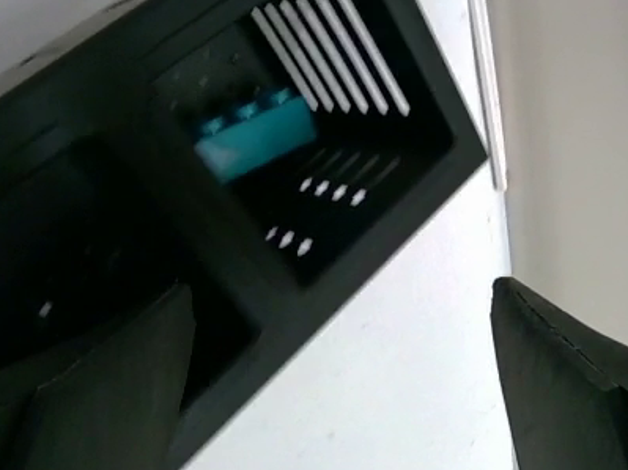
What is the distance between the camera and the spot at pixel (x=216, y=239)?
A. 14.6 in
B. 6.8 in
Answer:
B.
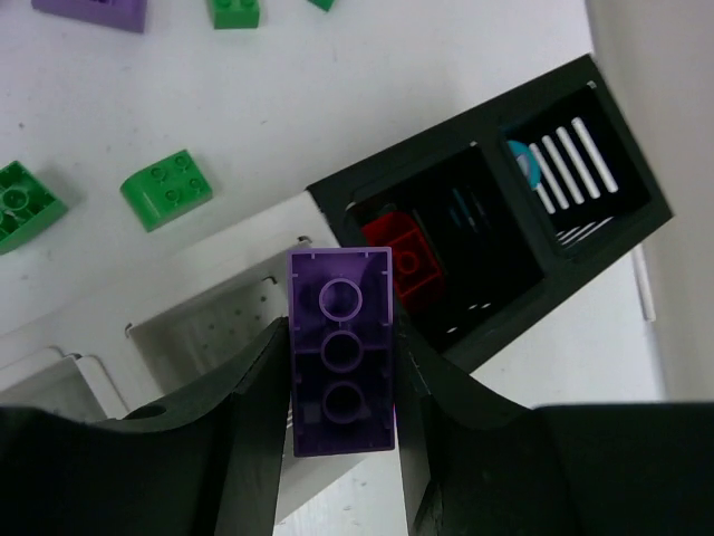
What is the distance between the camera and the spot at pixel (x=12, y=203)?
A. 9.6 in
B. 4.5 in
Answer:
A.
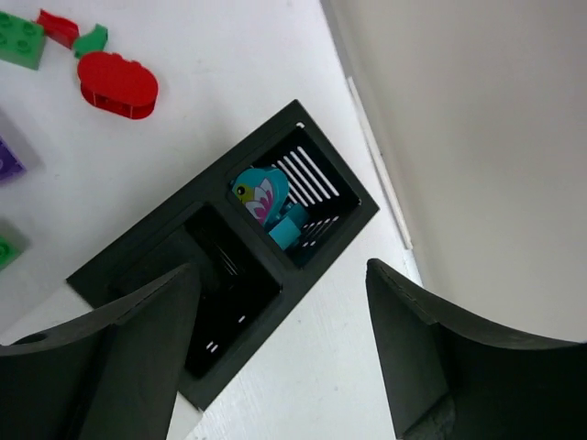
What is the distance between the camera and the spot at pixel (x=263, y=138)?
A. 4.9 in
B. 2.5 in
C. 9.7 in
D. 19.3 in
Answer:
C.
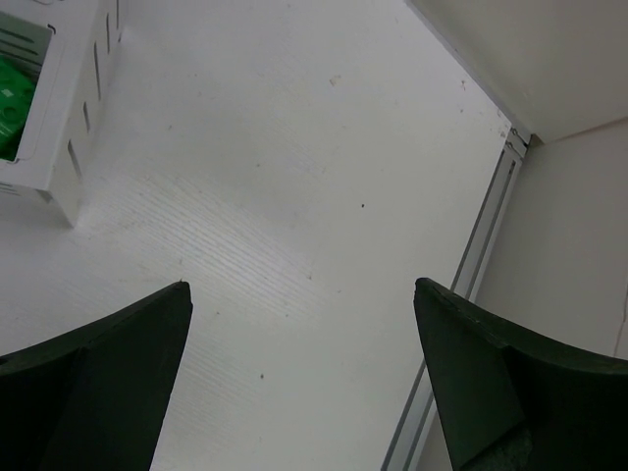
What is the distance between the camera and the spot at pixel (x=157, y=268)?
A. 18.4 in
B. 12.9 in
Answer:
B.
